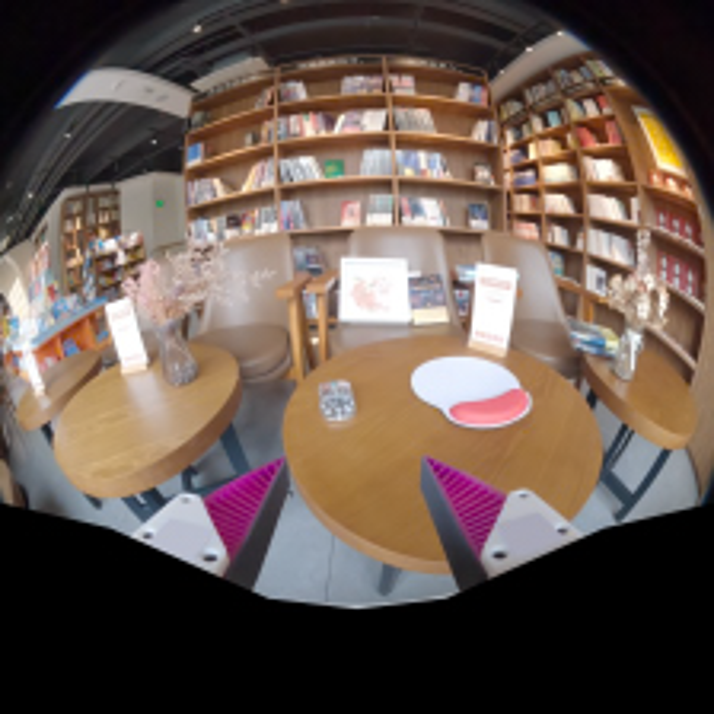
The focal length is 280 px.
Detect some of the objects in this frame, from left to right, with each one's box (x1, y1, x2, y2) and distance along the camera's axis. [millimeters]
white table sign: [105, 296, 150, 373], 608 mm
dried pink flowers: [121, 239, 274, 325], 464 mm
glass vase: [156, 319, 198, 386], 543 mm
brown leather chair: [194, 233, 312, 382], 1243 mm
brown leather chair: [306, 226, 465, 360], 1203 mm
book: [325, 159, 344, 178], 1865 mm
white framed picture: [338, 258, 411, 325], 1173 mm
book: [341, 201, 360, 226], 2079 mm
book: [408, 274, 449, 325], 1153 mm
white and red mouse pad: [411, 357, 532, 430], 517 mm
white table sign: [469, 265, 516, 357], 600 mm
book: [469, 201, 491, 230], 1936 mm
brown leather chair: [481, 230, 580, 379], 1062 mm

